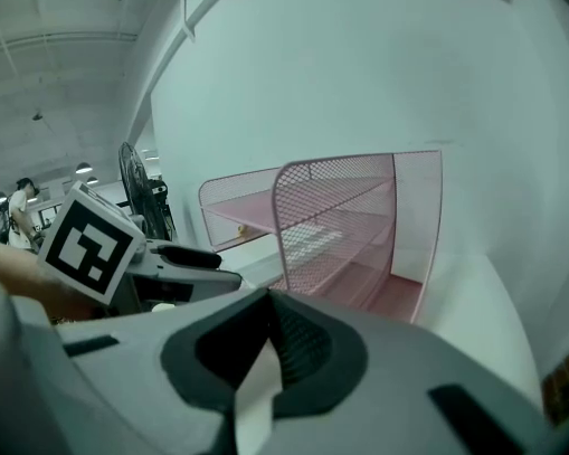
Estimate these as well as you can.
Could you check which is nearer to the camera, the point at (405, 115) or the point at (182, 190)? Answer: the point at (405, 115)
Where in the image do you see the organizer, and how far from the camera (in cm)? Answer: (340, 211), 16.7 cm
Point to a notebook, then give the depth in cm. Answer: not found
